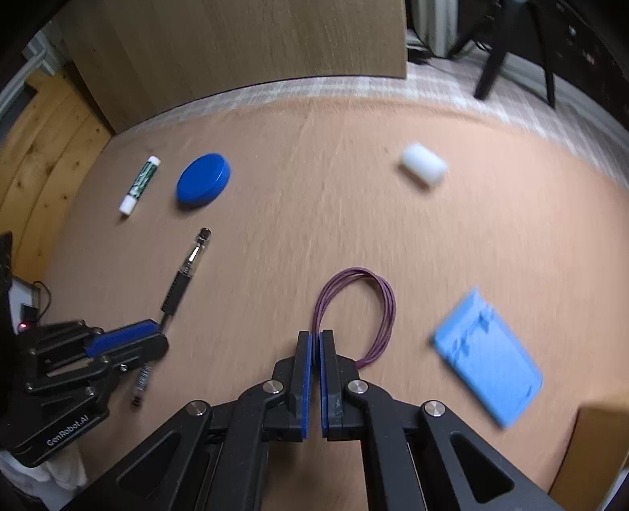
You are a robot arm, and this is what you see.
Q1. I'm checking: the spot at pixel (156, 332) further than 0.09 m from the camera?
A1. yes

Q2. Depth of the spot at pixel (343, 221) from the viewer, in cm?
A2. 15.0 cm

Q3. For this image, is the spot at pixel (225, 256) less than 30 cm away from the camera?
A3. yes

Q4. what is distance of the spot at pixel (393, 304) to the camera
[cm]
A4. 12.3 cm

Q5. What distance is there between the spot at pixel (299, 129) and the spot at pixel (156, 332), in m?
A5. 0.193 m

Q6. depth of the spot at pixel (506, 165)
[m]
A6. 0.139 m

